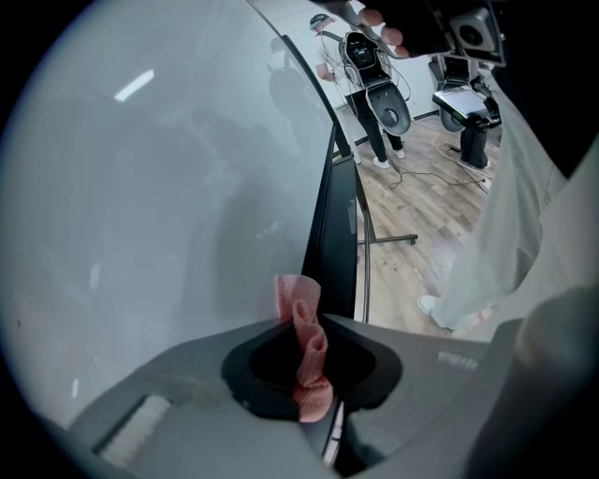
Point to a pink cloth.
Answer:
(304, 347)

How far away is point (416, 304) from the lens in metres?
0.626

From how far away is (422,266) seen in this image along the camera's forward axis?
2.326 feet

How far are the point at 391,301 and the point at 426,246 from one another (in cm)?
43.1

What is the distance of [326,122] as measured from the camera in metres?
0.308

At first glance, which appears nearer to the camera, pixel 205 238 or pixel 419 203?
pixel 205 238

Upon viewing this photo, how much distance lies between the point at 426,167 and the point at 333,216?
165.7 centimetres

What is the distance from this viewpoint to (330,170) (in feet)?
0.736

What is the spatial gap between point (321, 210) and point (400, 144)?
1908 millimetres

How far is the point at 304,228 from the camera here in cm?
14.6

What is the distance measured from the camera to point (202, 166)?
0.062m

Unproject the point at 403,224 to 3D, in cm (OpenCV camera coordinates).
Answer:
(75.2, -12.6, 92.3)

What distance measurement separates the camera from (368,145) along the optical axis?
1806 millimetres

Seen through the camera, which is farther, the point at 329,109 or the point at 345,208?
the point at 329,109

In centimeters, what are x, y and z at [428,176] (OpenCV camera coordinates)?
(117.4, -60.8, 100.1)

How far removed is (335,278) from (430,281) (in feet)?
2.964

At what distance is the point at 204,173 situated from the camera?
2.46 inches
